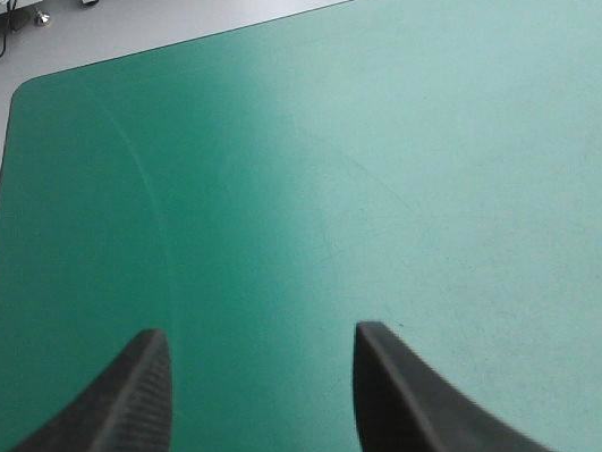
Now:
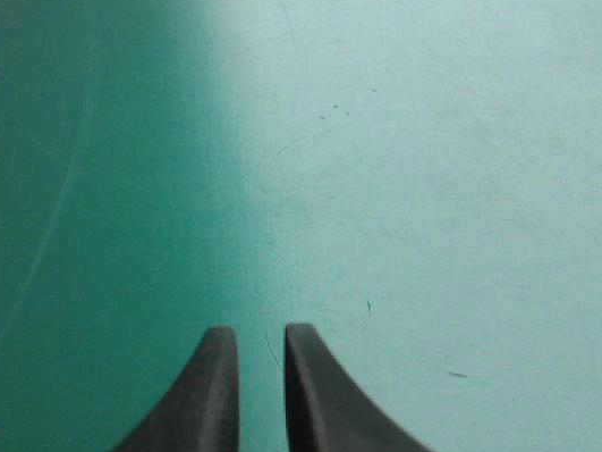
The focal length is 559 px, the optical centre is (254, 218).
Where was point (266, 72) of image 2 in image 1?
[315, 318]
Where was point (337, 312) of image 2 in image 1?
out of view
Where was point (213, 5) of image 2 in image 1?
[267, 242]
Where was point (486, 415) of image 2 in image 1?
out of view
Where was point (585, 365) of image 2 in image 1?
out of view
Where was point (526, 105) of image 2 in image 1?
[525, 354]
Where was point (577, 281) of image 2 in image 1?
out of view
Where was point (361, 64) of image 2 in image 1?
[390, 308]
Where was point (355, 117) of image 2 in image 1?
hidden
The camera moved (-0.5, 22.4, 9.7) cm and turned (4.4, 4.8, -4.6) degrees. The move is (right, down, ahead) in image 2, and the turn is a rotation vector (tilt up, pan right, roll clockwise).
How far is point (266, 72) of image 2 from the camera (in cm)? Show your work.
Match in image 1: (315, 318)
Lens distortion: small
Corrected for the turn = (315, 318) rotated by (-4.4, -4.8, 4.6) degrees = (259, 365)
Disparity in y = 365 - 72 = 293 px
Pixels from centre = 365 - 218 = 147 px
Depth = (focal length · move down - pixels from centre · move ahead) / disparity = (559 · 22.4 - 147 · 9.7) / 293 = (12521.6 - 1425.9) / 293 = 11095.7 / 293 = 37.9 cm
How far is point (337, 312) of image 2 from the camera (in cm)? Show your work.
Match in image 1: out of view, so can't triangulate
Depth by eye ≈ 27.4 cm
